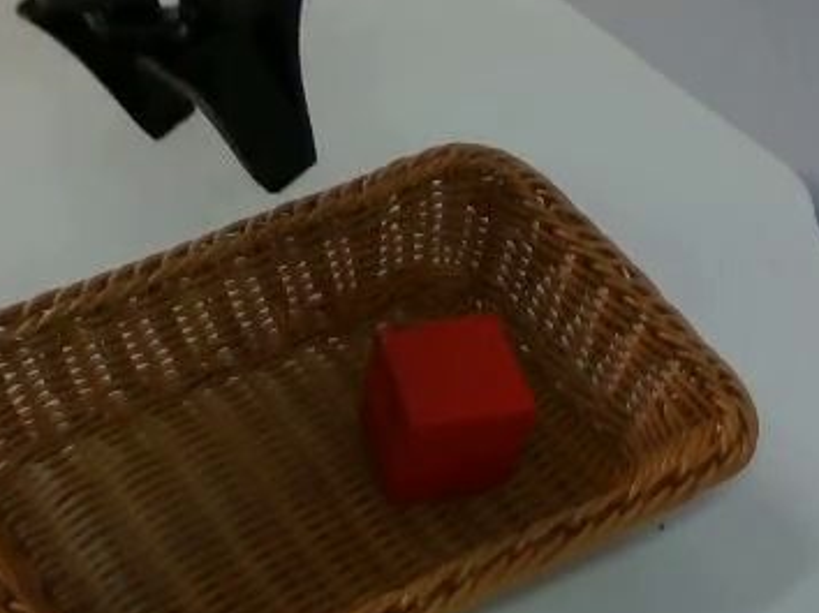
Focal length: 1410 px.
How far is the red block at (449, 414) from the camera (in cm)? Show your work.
Physical size ≈ 6.8 cm
Opposite edges: (435, 322), (462, 494)
Size in pixels = √((462 - 435)² + (494 - 322)²) = 174 px
Distance = focal length · physical size / size in pixels = 1410 · 6.8 / 174 = 55.1 cm
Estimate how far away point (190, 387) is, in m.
0.58
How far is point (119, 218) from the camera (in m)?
0.65
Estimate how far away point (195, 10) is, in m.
0.43
